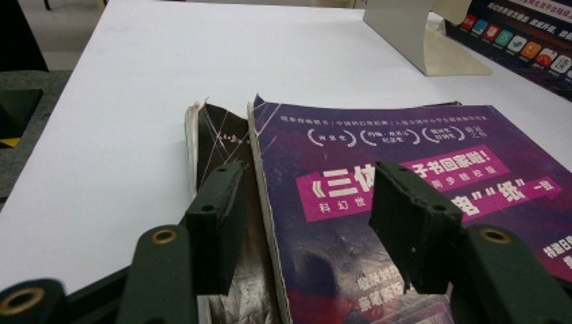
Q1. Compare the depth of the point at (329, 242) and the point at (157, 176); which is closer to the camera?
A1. The point at (329, 242)

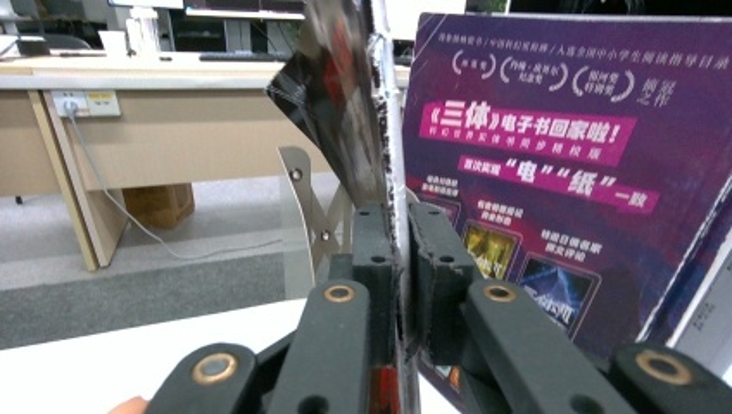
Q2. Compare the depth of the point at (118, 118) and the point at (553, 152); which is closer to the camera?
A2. The point at (553, 152)

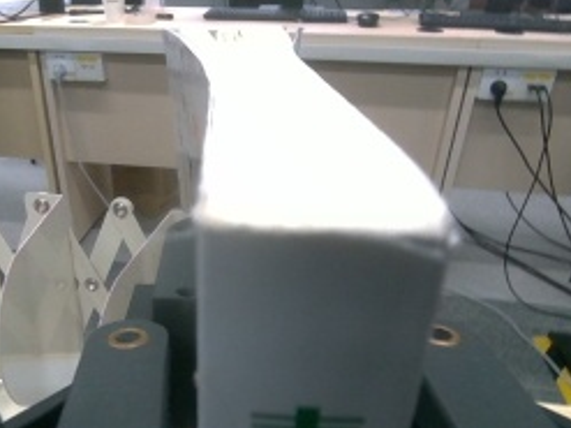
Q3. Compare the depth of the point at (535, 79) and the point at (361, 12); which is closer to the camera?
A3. The point at (535, 79)

